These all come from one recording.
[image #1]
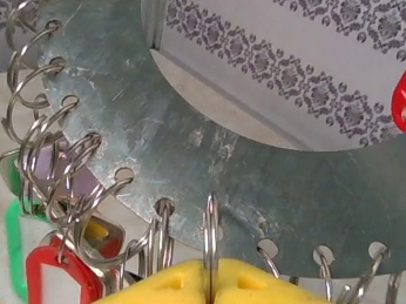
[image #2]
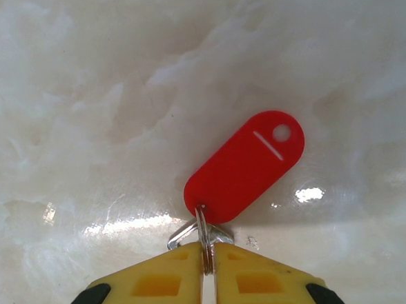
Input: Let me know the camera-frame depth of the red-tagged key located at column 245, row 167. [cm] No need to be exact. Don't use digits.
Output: Nine centimetres.
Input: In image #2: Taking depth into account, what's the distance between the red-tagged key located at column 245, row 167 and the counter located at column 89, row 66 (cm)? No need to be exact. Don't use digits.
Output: Six centimetres.
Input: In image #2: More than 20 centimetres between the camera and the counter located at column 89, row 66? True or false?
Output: False.
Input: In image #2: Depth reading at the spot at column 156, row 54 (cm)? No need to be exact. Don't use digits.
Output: Nine centimetres.
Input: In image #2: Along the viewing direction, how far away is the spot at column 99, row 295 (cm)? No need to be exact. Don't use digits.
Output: Six centimetres.
